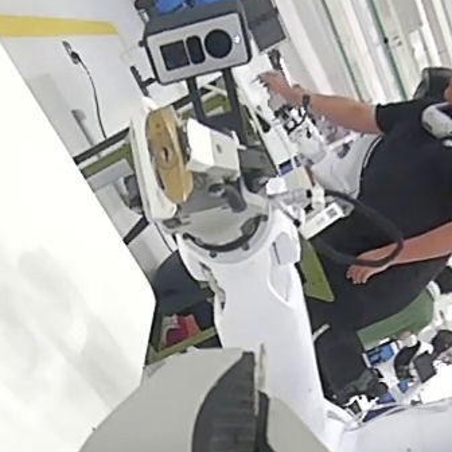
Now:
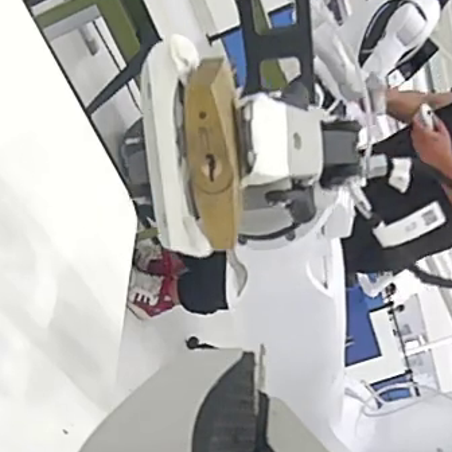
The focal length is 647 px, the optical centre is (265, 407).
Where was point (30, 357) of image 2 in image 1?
[66, 369]
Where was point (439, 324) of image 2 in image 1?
out of view
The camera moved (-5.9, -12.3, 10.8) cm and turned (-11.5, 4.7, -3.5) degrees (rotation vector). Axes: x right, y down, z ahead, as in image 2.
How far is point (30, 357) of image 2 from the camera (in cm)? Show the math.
In image 1: (66, 369)
Lens distortion: small
With the camera's turn undone = (66, 369) rotated by (11.5, -4.7, 3.5) degrees = (5, 217)
Disparity in y = 217 − 357 = -140 px
Pixels from centre = 217 − 407 = -190 px
Depth = (focal length × move down − pixels from centre × move ahead) ÷ disparity = (647 × (-12.3) − (-190) × 10.8) ÷ (-140) = (-7958.1 − (-2052)) ÷ (-140) = -5906.1 ÷ (-140) = 42.2 cm
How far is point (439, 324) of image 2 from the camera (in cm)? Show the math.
In image 1: out of view, so can't triangulate
Depth ≈ 560.6 cm
